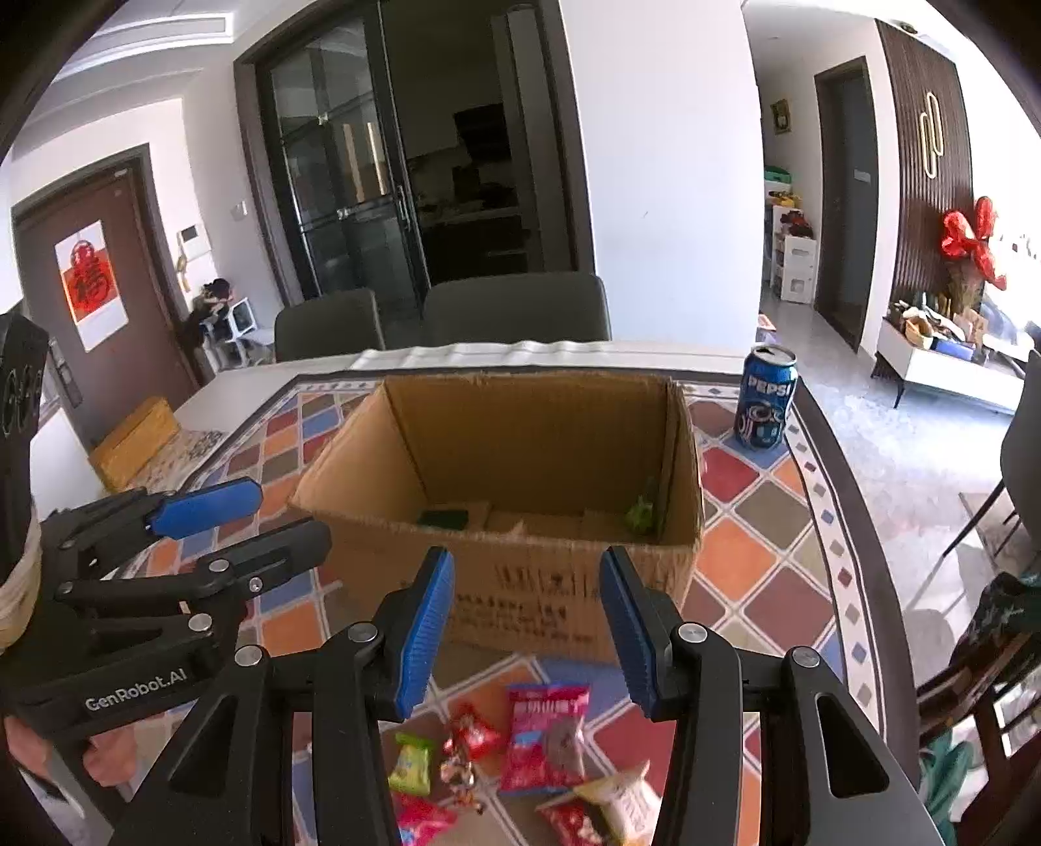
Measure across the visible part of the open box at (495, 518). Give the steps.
Real size ≈ 20.2 cm
Edge pixels: (491, 651), (500, 374)
Size in pixels = √((500 − 491)² + (651 − 374)²) = 277 px
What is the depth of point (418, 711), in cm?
23.8
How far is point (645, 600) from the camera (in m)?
0.090
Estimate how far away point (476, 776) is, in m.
0.194
